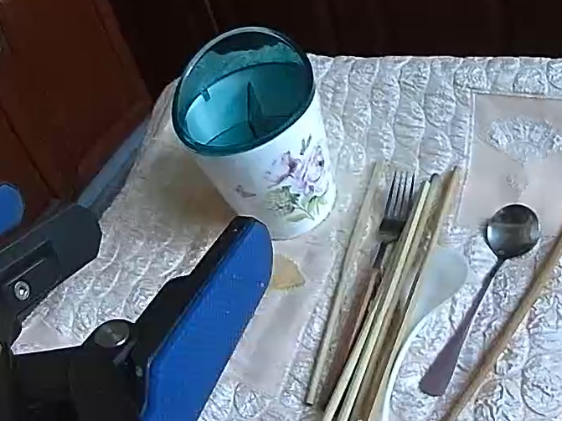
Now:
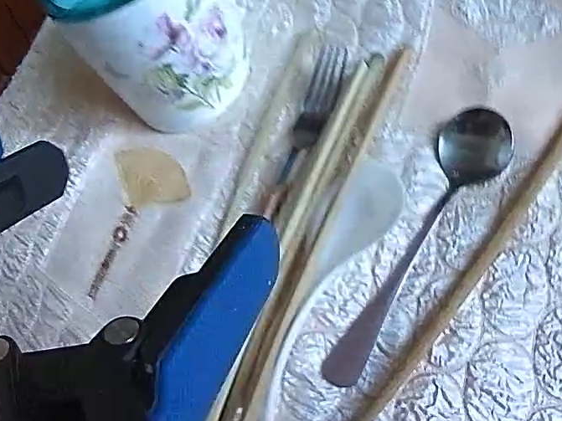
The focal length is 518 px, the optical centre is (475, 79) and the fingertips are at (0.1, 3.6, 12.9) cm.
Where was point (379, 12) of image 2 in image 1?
[433, 144]
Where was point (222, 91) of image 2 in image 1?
[320, 207]
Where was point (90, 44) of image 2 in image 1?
[225, 172]
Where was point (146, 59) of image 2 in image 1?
[270, 183]
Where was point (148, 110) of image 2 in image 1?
[267, 222]
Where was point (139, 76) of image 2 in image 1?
[264, 195]
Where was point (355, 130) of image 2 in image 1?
[426, 229]
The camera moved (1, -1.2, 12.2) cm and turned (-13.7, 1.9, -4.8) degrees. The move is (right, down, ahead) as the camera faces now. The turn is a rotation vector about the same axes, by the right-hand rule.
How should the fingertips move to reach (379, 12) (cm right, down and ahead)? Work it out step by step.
In image 1: (433, 144)
Lens distortion: small
Without the rotation = (433, 144) rotated by (13.7, -1.9, 4.8) degrees = (416, 15)
Parallax in x = 416 − 379 = 37 px
Pixels from centre = 416 − 475 = -59 px
Depth = (focal length × move right − pixels from centre × move ahead) / parallax = (518 × 1 − (-59) × 12.2) / 37 = (518 − (-719.8)) / 37 = 1237.8 / 37 = 33.5 cm
Right of the camera = (x − centre x) × depth / focal length = (379 − 475) × 33.5 / 518 = -6.2 cm
Down from the camera = (y − centre y) × depth / focal length = (12 − 79) × 33.5 / 518 = -4.3 cm
Offset = (right, down, depth) − fingertips = (-6.2, -4.3, 33.5) − (0.1, 3.6, 12.9) = (-6.3, -7.9, 20.6) cm
Between the fingers? no
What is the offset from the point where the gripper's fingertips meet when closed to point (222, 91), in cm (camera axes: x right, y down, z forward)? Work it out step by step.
In image 1: (320, 207)
Lens distortion: too large to triangulate
Depth ≈ 29.3 cm
Right of the camera ≈ -15.7 cm
Down from the camera ≈ 0.8 cm
Offset = (right, down, depth) − fingertips = (-15.7, 0.8, 29.3) − (0.1, 3.6, 12.9) = (-15.8, -2.8, 16.4) cm
Between the fingers? no
